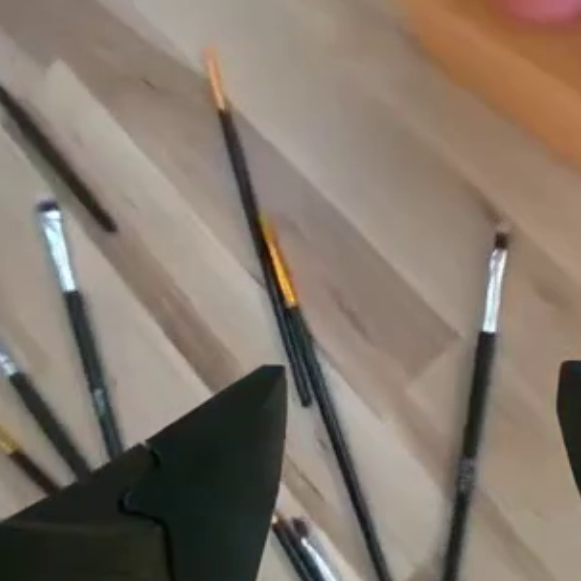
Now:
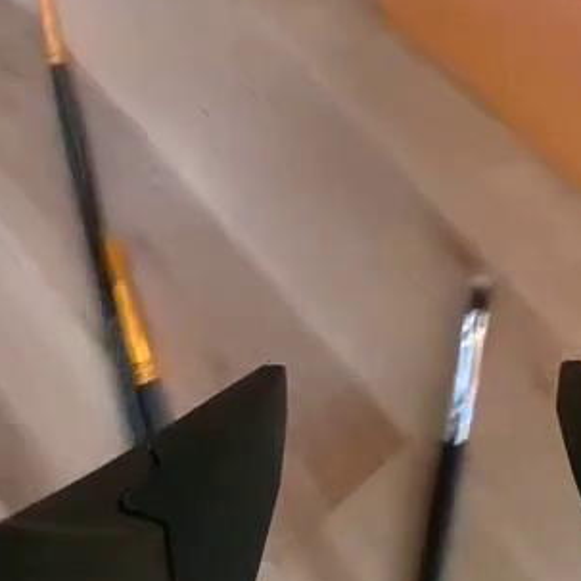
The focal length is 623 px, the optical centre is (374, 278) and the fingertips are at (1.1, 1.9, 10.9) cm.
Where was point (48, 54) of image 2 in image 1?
[216, 104]
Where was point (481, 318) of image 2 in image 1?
[502, 254]
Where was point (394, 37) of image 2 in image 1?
[437, 68]
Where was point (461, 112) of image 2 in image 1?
[485, 116]
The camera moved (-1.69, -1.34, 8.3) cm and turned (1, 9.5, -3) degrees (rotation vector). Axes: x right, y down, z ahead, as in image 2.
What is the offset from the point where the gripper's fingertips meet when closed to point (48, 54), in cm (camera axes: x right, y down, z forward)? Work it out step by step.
In image 1: (216, 104)
Lens distortion: small
With the camera's turn undone = (216, 104) rotated by (-1, -9.5, 3) degrees = (111, 95)
Parallax in x = 111 − 48 = 63 px
Pixels from centre = 111 − 374 = -263 px
Depth = (focal length × move right − pixels from centre × move ahead) ÷ parallax = (623 × (-1.69) − (-263) × 8.3) ÷ 63 = (-1052.87 − (-2182.9)) ÷ 63 = 1130.03 ÷ 63 = 17.9 cm
Right of the camera = (x − centre x) × depth ÷ focal length = (48 − 374) × 17.9 ÷ 623 = -9.4 cm
Down from the camera = (y − centre y) × depth ÷ focal length = (54 − 278) × 17.9 ÷ 623 = -6.4 cm
Offset = (right, down, depth) − fingertips = (-9.4, -6.4, 17.9) − (1.1, 1.9, 10.9) = (-10.5, -8.3, 7.0) cm
Would the fingertips close on that exact spot? no
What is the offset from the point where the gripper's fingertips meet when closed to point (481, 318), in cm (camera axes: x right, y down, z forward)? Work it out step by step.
In image 1: (502, 254)
Lens distortion: small
With the camera's turn undone = (502, 254) rotated by (-1, -9.5, 3) degrees = (398, 269)
Parallax in x = 398 − 481 = -83 px
Pixels from centre = 398 − 374 = 24 px
Depth = (focal length × move right − pixels from centre × move ahead) ÷ parallax = (623 × (-1.69) − 24 × 8.3) ÷ (-83) = (-1052.87 − 199.2) ÷ (-83) = -1252.07 ÷ (-83) = 15.1 cm
Right of the camera = (x − centre x) × depth ÷ focal length = (481 − 374) × 15.1 ÷ 623 = 2.6 cm
Down from the camera = (y − centre y) × depth ÷ focal length = (318 − 278) × 15.1 ÷ 623 = 1.0 cm
Offset = (right, down, depth) − fingertips = (2.6, 1.0, 15.1) − (1.1, 1.9, 10.9) = (1.5, -0.9, 4.2) cm
Would the fingertips close on that exact spot? no
